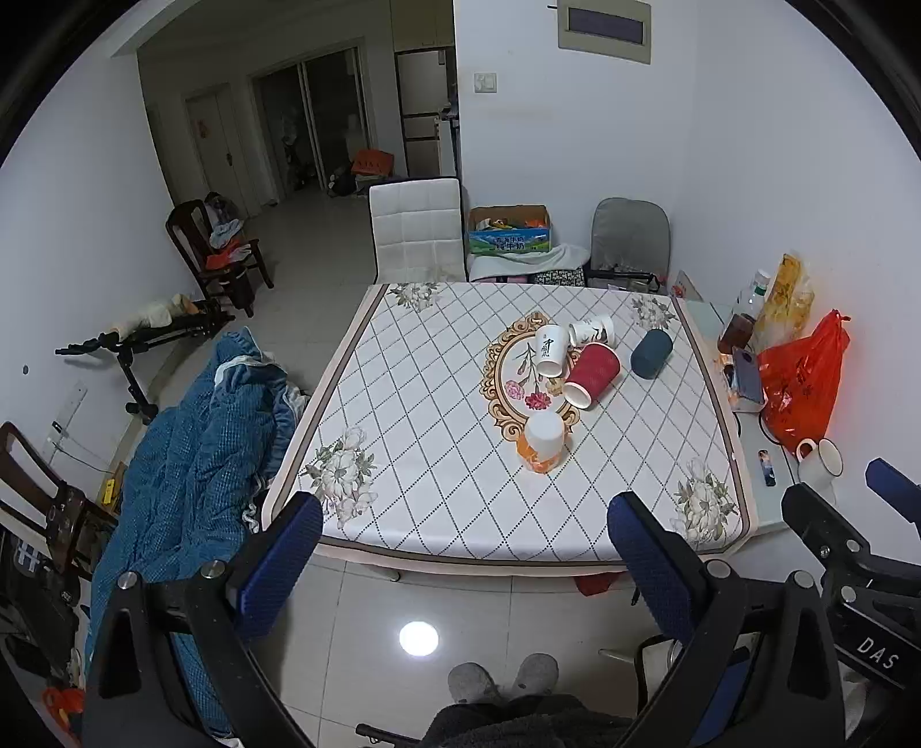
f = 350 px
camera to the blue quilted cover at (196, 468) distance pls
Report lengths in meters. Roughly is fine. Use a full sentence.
From the viewpoint of this photo, the blue quilted cover at (196, 468) is 0.89 m away.
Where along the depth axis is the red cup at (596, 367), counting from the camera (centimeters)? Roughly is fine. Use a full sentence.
The estimated depth of the red cup at (596, 367) from the camera is 64 cm.
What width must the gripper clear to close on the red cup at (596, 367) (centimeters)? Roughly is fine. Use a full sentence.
The true width of the red cup at (596, 367) is 7 cm.
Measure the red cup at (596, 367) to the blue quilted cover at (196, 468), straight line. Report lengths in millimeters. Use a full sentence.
Taking depth into account, the red cup at (596, 367) and the blue quilted cover at (196, 468) are 1194 mm apart.
